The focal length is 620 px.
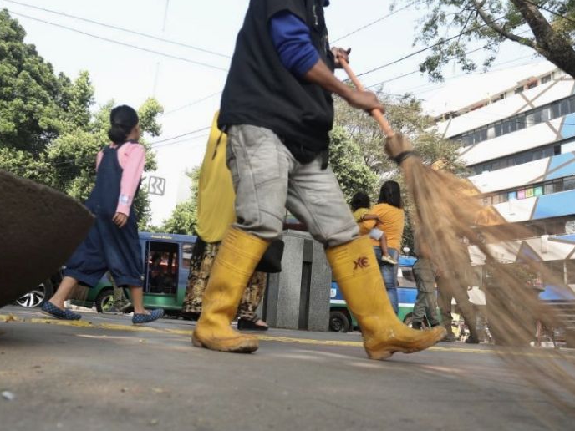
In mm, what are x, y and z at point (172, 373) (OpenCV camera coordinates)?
(-361, 496, 1929)

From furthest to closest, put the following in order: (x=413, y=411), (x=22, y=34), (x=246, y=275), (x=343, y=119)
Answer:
(x=343, y=119) > (x=22, y=34) > (x=246, y=275) > (x=413, y=411)

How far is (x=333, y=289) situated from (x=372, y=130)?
52.4 ft

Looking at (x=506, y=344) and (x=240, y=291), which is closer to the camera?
(x=506, y=344)

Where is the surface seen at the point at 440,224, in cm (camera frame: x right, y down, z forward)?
(59, 3, 248)

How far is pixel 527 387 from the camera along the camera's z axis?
2334 mm

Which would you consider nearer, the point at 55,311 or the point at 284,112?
the point at 284,112

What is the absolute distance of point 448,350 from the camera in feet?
15.2

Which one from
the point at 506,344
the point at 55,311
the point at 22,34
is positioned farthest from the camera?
the point at 22,34

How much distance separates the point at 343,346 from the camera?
4.17 meters

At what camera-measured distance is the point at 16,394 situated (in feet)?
4.60

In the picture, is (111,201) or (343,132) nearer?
(111,201)

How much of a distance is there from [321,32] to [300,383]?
185cm

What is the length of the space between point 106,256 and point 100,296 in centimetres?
911

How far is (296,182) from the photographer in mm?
3030

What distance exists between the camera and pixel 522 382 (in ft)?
8.19

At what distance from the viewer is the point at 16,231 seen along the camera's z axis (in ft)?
6.35

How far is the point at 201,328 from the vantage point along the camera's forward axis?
2.84 metres

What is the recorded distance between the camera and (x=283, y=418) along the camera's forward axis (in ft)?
4.73

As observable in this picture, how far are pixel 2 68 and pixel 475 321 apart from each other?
22.2 m

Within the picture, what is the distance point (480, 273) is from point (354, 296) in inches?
33.3

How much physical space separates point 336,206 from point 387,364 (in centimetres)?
76

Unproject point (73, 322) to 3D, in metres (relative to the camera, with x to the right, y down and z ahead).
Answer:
(-1.49, 0.75, 4.21)
